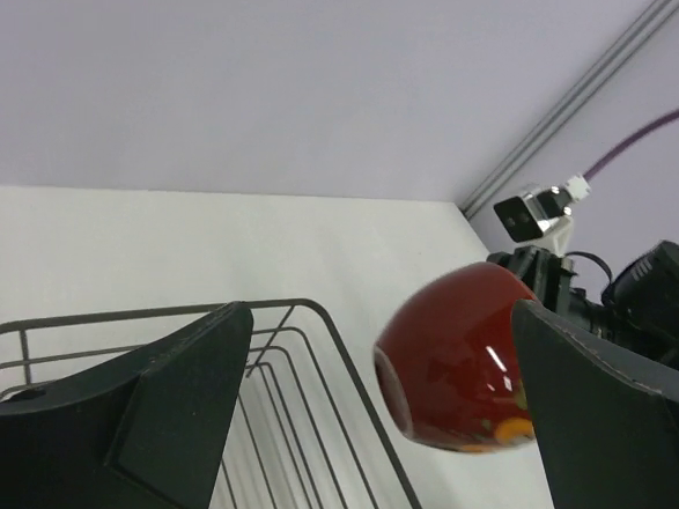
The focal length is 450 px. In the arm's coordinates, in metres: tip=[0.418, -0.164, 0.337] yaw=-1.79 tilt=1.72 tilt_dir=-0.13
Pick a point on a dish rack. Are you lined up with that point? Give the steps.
Dish rack: pixel (312, 462)
Spot straight below the gripper: below the image
Error right in the image ~ 0.104 m
Error up in the image ~ 0.100 m
Image right, in the arm's axes = (cos(yaw), sin(yaw)) = (cos(-1.79), sin(-1.79)) = (-0.217, -0.976)
Image up, in the arm's axes = (-sin(yaw), cos(yaw)) = (0.976, -0.217)
Move = error right * image right + error up * image up = 0.104 * (-0.217, -0.976) + 0.100 * (0.976, -0.217) = (0.075, -0.123) m
New position = tip + move = (0.418, -0.164) + (0.075, -0.123) = (0.493, -0.287) m
Distance to move = sqrt(0.075**2 + (-0.123)**2) = 0.144 m
Lined up (within 0.02 m)? 0.144 >= 0.02, so no
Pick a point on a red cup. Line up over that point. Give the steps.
Red cup: pixel (445, 354)
Spot straight below the gripper: below the image
Error right in the image ~ 0.064 m
Error up in the image ~ 0.037 m
Image right, in the arm's axes = (cos(yaw), sin(yaw)) = (cos(-1.79), sin(-1.79)) = (-0.217, -0.976)
Image up, in the arm's axes = (-sin(yaw), cos(yaw)) = (0.976, -0.217)
Move = error right * image right + error up * image up = 0.064 * (-0.217, -0.976) + 0.037 * (0.976, -0.217) = (0.022, -0.070) m
New position = tip + move = (0.418, -0.164) + (0.022, -0.070) = (0.440, -0.234) m
Distance to move = sqrt(0.022**2 + (-0.070)**2) = 0.073 m
Lined up already (within 0.02 m)? 0.073 >= 0.02, so no
